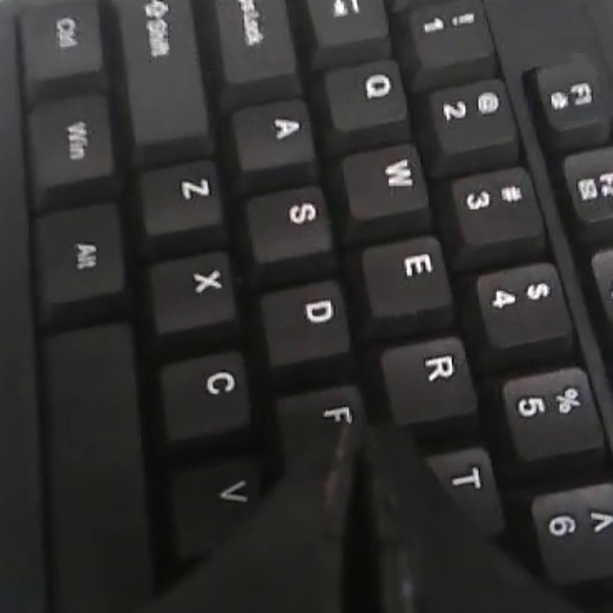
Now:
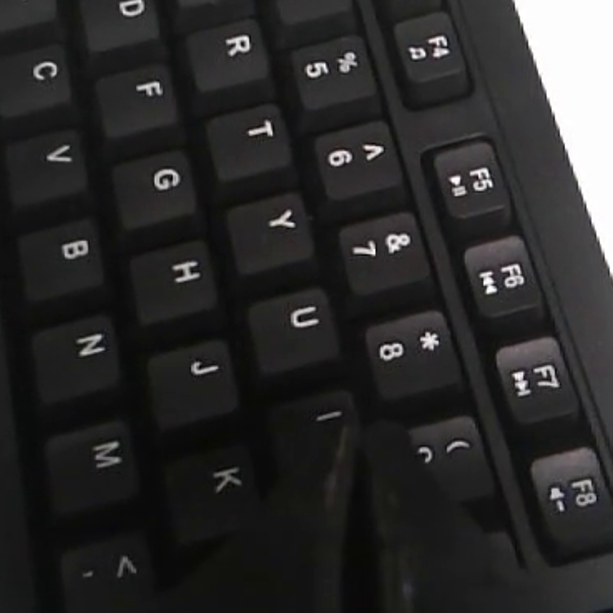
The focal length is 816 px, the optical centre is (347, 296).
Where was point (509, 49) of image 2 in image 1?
out of view
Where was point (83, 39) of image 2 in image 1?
[263, 345]
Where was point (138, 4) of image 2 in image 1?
[326, 307]
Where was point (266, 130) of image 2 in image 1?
[474, 478]
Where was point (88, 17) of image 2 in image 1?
[270, 320]
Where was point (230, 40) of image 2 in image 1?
[430, 359]
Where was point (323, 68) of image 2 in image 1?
[540, 404]
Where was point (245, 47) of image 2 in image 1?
[447, 369]
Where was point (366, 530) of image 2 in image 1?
on the gripper
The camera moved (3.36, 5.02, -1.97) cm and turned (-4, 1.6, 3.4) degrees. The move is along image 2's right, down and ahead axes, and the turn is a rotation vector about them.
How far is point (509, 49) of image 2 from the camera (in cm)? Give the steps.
Match in image 1: out of view, so can't triangulate
Estimated depth ≈ 16.0 cm
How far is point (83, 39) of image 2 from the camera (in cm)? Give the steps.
Match in image 1: (263, 345)
Lens distortion: small
Without the rotation = (263, 345) rotated by (4, -1.6, -3.4) degrees = (241, 294)
Parallax in y = 294 − 39 = 255 px
Pixels from centre = 294 − 296 = -2 px
Depth = (focal length × move down − pixels from centre × move ahead) / parallax = (816 × 5.02 − (-2) × (-1.97)) / 255 = (4096.32 − 3.94) / 255 = 4092.38 / 255 = 16.0 cm
